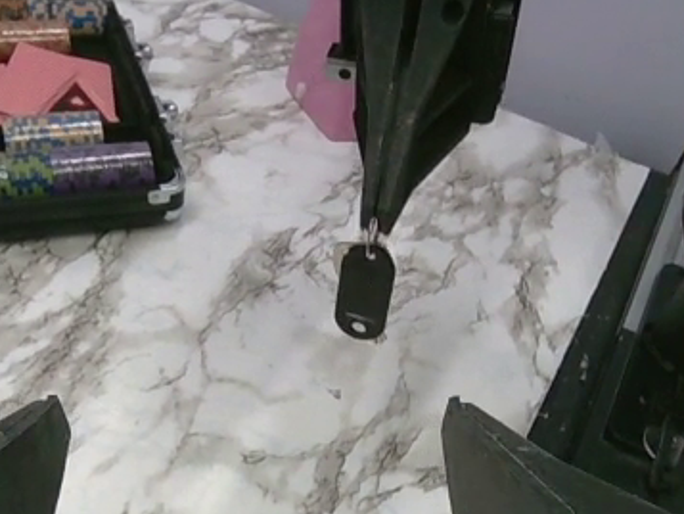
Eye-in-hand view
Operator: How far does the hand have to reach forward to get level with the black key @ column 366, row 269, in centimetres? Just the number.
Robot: 12.2
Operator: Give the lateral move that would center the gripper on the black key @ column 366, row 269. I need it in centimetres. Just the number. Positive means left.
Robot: -3.8
